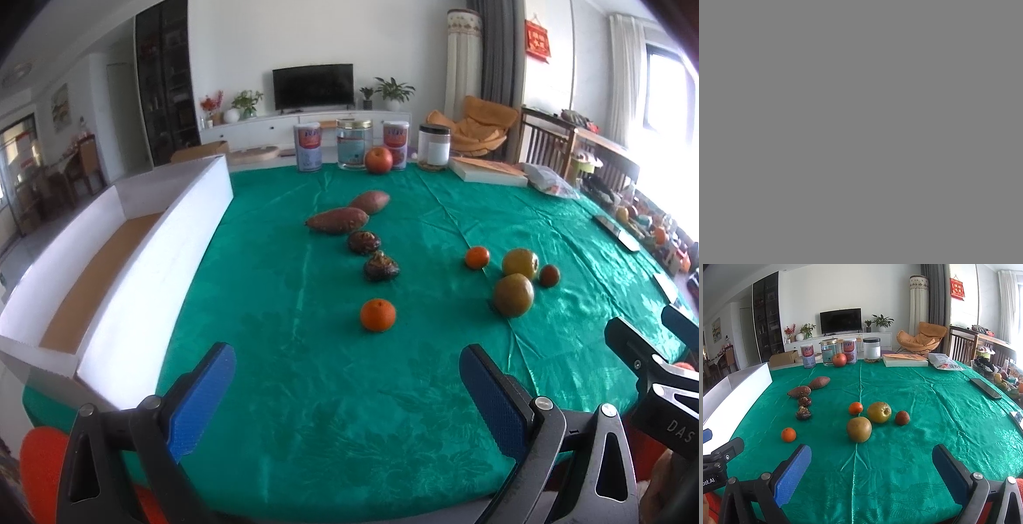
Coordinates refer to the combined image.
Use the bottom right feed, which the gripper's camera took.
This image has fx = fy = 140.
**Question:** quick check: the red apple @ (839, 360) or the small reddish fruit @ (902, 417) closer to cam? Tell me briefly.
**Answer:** Going with the small reddish fruit.

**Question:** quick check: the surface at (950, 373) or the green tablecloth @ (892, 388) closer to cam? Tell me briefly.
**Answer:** Going with the green tablecloth @ (892, 388).

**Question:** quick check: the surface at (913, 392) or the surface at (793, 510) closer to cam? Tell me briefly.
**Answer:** Going with the surface at (793, 510).

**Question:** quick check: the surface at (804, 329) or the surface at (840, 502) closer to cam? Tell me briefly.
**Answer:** Going with the surface at (840, 502).

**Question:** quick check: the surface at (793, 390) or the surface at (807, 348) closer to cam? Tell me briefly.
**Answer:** Going with the surface at (793, 390).

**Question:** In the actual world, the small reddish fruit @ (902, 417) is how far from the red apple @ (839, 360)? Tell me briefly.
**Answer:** Just about 43 centimeters.

